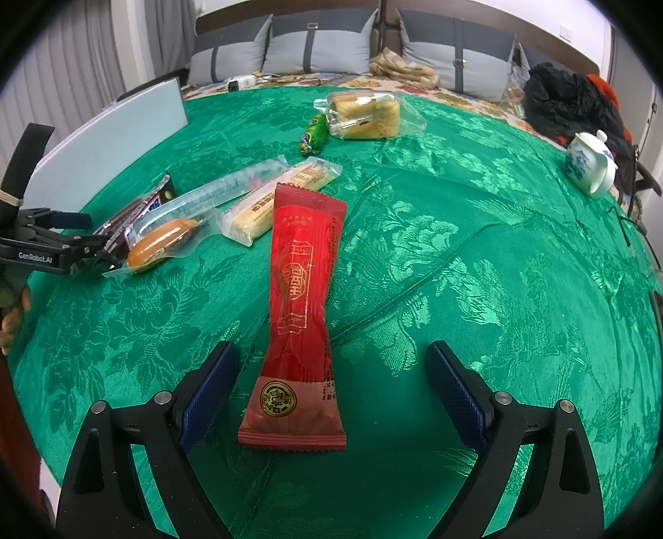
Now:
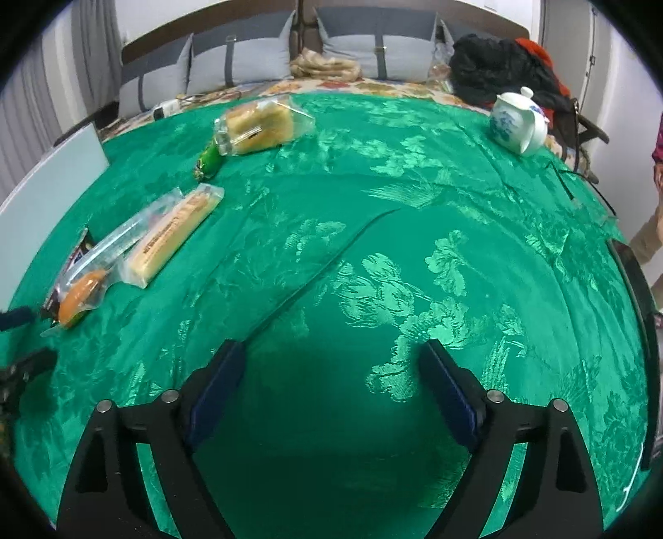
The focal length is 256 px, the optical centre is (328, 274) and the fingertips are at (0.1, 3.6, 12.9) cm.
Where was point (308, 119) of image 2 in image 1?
[417, 120]
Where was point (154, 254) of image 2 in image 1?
[266, 214]
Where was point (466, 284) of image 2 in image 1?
[548, 302]
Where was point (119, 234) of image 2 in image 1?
[215, 188]
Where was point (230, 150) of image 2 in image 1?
[338, 132]
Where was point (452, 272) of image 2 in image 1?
[539, 289]
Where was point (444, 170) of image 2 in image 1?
[530, 196]
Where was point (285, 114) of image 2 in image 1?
[396, 110]
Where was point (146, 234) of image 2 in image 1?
[249, 194]
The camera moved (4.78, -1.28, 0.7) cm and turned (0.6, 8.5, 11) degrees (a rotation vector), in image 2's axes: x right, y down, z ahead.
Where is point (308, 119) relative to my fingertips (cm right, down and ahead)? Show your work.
Match in image 1: (417, 120)
Lens distortion: too large to triangulate
Depth: about 22.1 cm
Right of the camera: about -2.0 cm
Down from the camera: about -15.5 cm
Offset = (right, down, depth) - fingertips = (-2.0, -15.5, 22.1) - (0.1, 3.6, 12.9) = (-2.1, -19.1, 9.2) cm
Would the fingertips close on that exact spot? no
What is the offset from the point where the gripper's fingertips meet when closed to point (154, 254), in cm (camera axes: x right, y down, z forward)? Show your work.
Match in image 1: (266, 214)
Lens distortion: too large to triangulate
Depth: about 14.4 cm
Right of the camera: about -11.7 cm
Down from the camera: about -1.4 cm
Offset = (right, down, depth) - fingertips = (-11.7, -1.4, 14.4) - (0.1, 3.6, 12.9) = (-11.8, -5.0, 1.5) cm
Would the fingertips close on that exact spot? no
